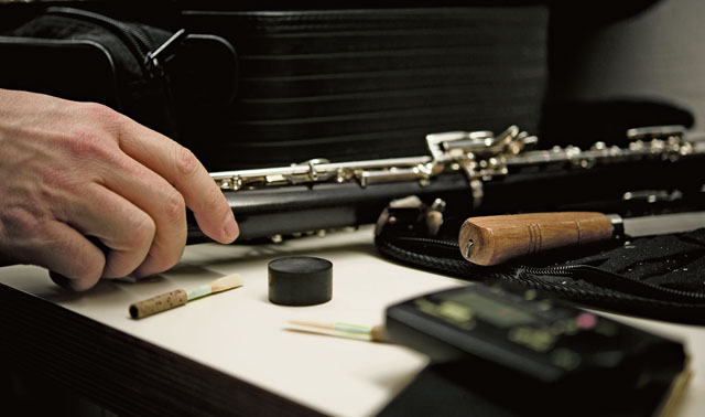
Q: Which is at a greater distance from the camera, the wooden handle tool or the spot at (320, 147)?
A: the spot at (320, 147)
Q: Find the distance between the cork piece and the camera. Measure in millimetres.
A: 493 mm
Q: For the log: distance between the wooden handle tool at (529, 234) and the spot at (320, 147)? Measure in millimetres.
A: 202 mm
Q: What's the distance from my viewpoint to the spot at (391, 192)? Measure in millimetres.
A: 624 mm
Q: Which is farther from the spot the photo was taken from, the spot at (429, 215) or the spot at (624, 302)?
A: the spot at (429, 215)
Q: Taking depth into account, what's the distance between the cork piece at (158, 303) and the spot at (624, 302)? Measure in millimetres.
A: 229 mm
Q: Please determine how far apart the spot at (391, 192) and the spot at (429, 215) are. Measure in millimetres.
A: 29 mm
